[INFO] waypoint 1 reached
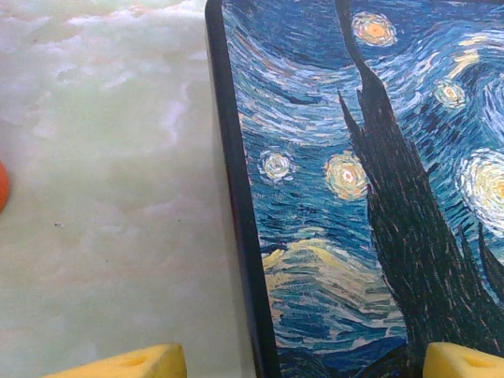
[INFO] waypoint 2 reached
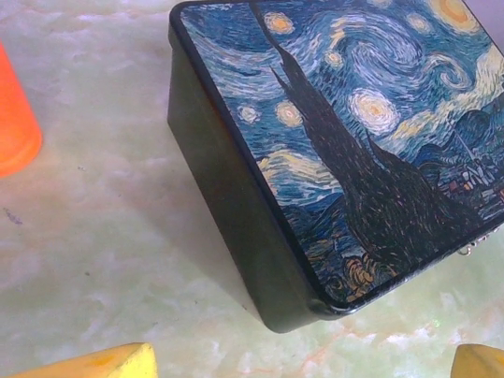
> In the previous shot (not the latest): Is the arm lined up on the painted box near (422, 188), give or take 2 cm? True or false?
False.
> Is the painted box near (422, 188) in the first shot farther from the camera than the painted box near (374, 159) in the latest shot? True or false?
False.
